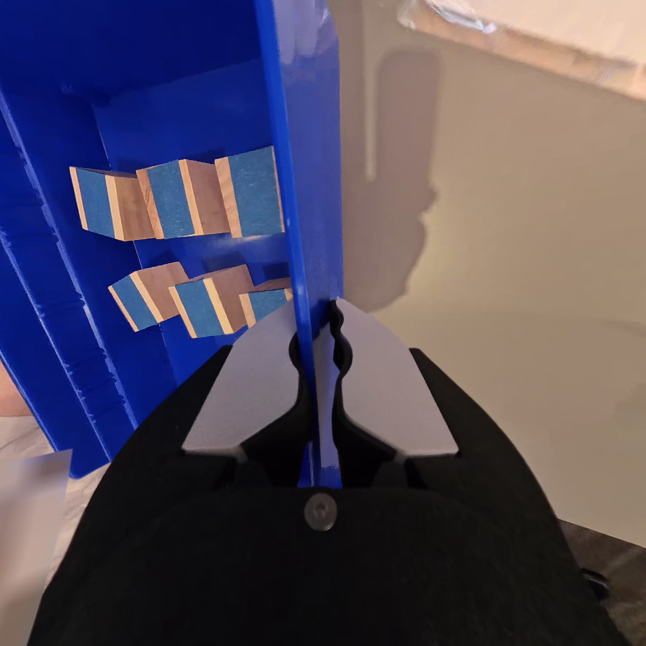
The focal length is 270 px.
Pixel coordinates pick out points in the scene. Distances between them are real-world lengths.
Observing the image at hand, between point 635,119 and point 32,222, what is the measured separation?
1.446ft

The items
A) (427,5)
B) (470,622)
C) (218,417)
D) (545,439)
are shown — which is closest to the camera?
(470,622)

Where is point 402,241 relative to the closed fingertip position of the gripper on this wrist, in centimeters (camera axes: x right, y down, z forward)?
(8.6, -7.7, 14.7)

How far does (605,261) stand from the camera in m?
0.255

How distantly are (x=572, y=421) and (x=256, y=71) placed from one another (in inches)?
18.50

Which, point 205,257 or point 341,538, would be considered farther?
point 205,257

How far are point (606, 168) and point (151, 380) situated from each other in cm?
43.7

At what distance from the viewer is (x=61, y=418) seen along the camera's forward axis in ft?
0.653

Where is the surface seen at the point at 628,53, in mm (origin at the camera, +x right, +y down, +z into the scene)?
(220, -194, 195)

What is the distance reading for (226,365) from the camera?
85 mm

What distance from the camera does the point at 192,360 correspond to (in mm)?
254

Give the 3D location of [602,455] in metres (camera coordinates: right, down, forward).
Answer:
(0.356, 0.168, 0.345)

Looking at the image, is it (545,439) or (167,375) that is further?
(545,439)

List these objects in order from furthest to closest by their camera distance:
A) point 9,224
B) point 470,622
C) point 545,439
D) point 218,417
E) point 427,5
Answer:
point 545,439 → point 427,5 → point 9,224 → point 218,417 → point 470,622

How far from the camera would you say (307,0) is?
84 mm

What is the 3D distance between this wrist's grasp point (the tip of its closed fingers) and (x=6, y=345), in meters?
0.204

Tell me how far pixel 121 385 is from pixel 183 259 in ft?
0.401

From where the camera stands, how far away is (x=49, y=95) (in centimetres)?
17.1

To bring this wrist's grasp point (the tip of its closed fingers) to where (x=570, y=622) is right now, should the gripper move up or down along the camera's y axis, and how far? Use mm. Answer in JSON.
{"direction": "down", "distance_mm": 53}

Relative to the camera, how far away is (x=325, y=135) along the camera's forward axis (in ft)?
0.364

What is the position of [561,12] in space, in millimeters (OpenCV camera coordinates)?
(171, -222, 194)

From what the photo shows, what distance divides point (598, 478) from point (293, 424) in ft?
1.676

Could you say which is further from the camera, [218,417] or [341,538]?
[218,417]

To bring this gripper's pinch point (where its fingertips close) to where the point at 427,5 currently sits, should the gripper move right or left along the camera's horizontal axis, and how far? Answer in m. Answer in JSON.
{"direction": "right", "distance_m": 0.082}

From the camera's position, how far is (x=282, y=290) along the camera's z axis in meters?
0.158

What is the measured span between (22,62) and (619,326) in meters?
0.504

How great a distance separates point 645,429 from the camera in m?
0.317
